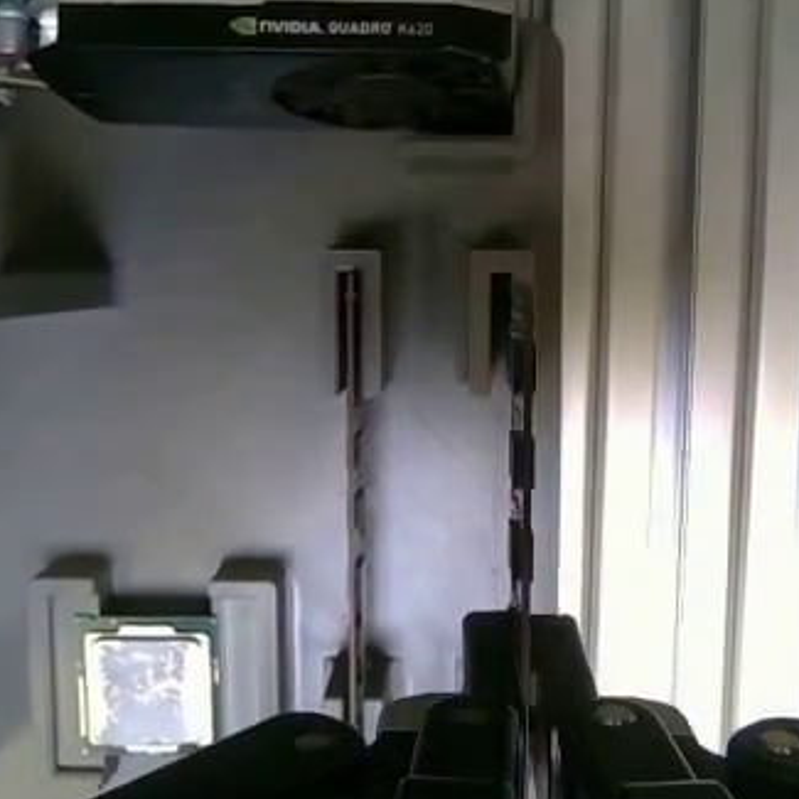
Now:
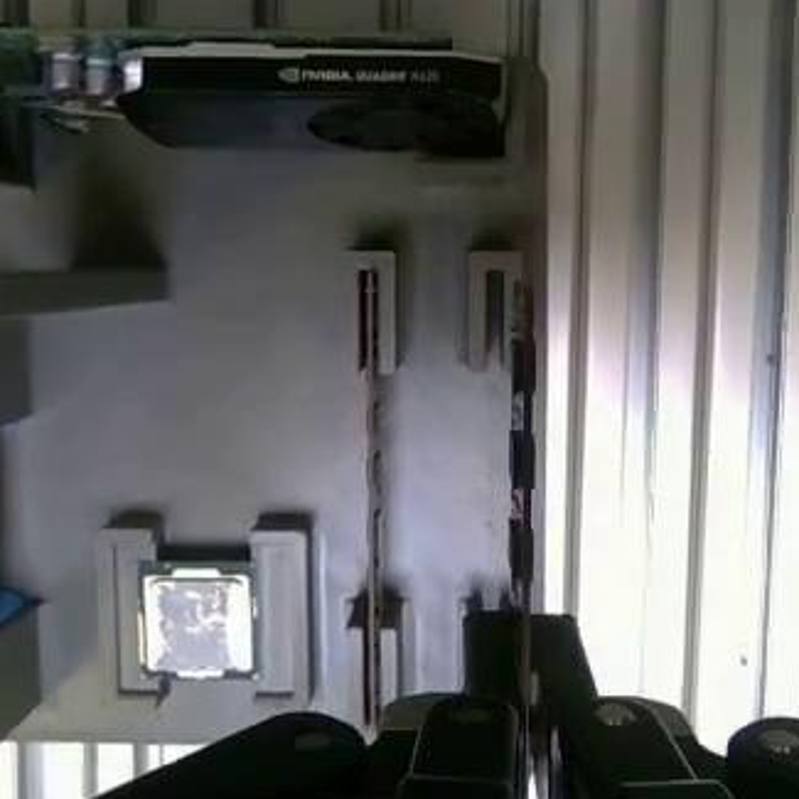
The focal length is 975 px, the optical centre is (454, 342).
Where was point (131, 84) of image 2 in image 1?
[46, 39]
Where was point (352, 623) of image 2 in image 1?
[331, 689]
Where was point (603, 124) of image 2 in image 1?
[628, 100]
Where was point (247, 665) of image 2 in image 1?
[206, 739]
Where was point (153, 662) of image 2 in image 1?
[96, 735]
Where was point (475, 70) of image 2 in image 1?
[478, 21]
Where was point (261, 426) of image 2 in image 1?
[225, 456]
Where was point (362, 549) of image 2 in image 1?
[343, 601]
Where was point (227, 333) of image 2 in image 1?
[184, 346]
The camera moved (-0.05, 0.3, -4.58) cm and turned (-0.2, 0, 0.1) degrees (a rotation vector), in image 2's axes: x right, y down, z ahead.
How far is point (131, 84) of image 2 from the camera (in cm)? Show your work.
In image 1: (46, 39)
Lens distortion: small
Corrected for the turn = (46, 39) rotated by (0.2, 0, -0.1) degrees = (45, 36)
Shift in x = 45 - 131 = -86 px
Pixels from centre = 45 - 454 = -409 px
Depth = (focal length * move right - pixels from centre * move ahead) / shift = (975 * (-0.05) - (-409) * (-4.58)) / (-86) = (-48.75 - 1873.22) / (-86) = -1921.97 / (-86) = 22.3 cm
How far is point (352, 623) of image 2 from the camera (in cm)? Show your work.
In image 1: (331, 689)
Lens distortion: small
Corrected for the turn = (331, 689) rotated by (0.2, 0, -0.1) degrees = (332, 685)
Shift in y = 685 - 623 = 62 px
Pixels from centre = 685 - 342 = 343 px
Depth = (focal length * move down - pixels from centre * move ahead) / shift = (975 * 0.3 - 343 * (-4.58)) / 62 = (292.5 - (-1570.94)) / 62 = 1863.44 / 62 = 30.1 cm
